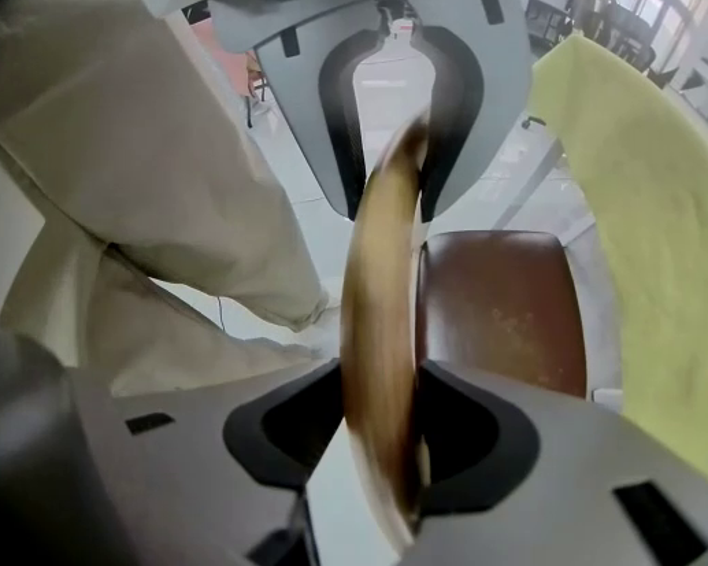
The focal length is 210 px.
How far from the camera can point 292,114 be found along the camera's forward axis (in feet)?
0.25

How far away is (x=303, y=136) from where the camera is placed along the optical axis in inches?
3.34

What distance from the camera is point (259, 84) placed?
1091 millimetres

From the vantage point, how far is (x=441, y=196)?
99 mm

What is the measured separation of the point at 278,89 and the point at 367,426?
0.16m

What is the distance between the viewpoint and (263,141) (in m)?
1.28

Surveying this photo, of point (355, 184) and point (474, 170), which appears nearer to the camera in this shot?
point (474, 170)

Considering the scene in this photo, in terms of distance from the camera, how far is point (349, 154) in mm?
93

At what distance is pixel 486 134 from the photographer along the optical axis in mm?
62

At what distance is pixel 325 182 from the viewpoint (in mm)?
106

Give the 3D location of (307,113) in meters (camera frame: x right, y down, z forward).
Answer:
(-0.023, -0.073, 0.074)

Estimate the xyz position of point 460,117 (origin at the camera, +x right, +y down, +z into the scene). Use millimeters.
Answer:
(42, -68, 62)

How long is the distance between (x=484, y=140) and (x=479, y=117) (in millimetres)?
11

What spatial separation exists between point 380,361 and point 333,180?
9.4 cm

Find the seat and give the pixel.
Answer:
(501, 314)

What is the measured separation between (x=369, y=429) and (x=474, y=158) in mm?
139
